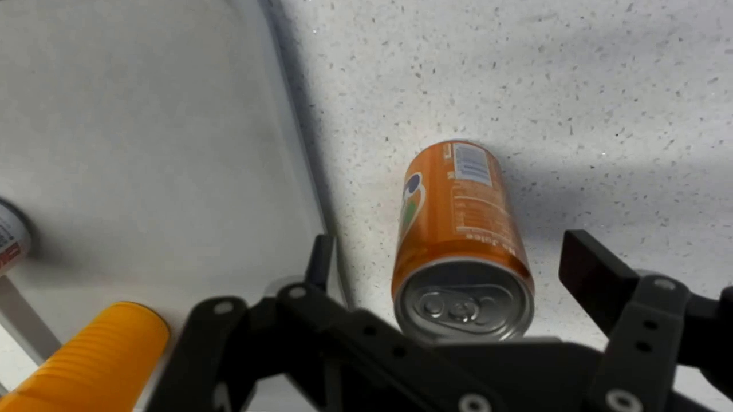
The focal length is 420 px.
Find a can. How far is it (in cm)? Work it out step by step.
Pixel: (461, 276)
Edges: (397, 243), (520, 238)
Span in pixels = √((520 - 397)² + (243 - 238)²) = 123 px
True span ≈ 5.0 cm
Depth = focal length · true span / span in pixels = 420 · 5.0 / 123 = 17.1 cm
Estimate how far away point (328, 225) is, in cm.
28.0
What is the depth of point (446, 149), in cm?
22.4
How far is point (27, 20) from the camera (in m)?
0.227
